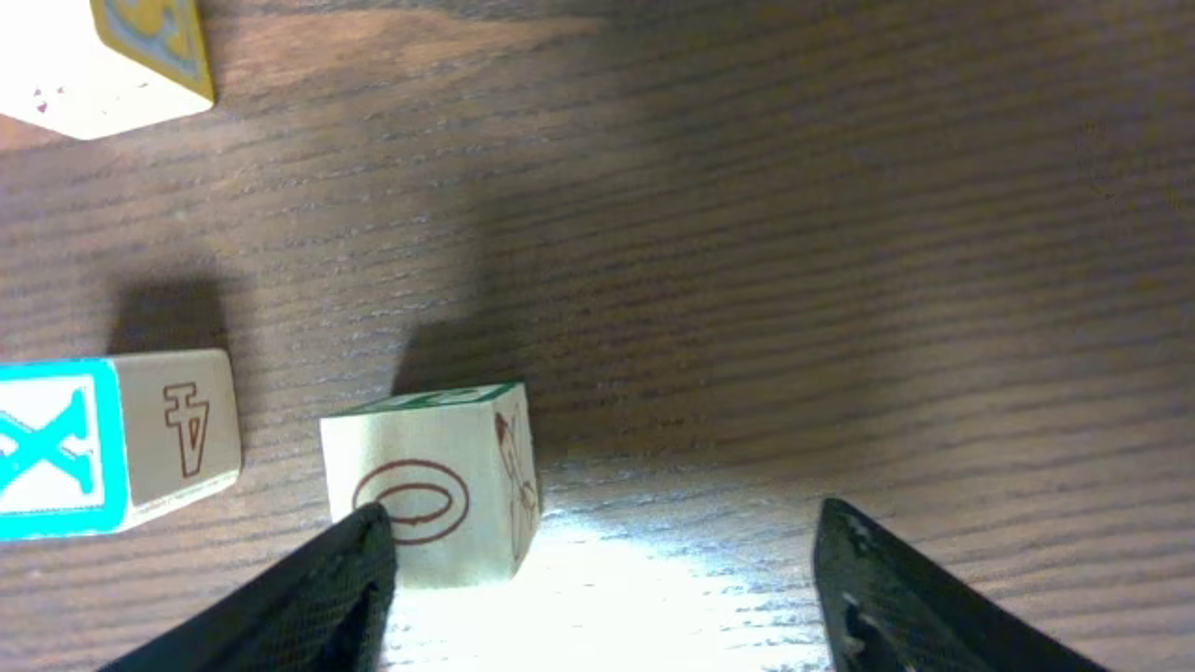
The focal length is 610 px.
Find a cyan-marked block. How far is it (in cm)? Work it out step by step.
Location: (118, 422)
Edges: (110, 359), (123, 526)
Size in pixels = √((123 - 110)² + (526 - 359)²) = 168 px
Real size ≈ 2.8 cm
Distance from the camera = focal length · real size / size in pixels = 610 · 2.8 / 168 = 10.2 cm
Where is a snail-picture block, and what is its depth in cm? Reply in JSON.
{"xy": [424, 450], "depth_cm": 9.6}
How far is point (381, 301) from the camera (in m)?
0.127
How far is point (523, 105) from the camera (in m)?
0.125
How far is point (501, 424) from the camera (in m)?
0.102
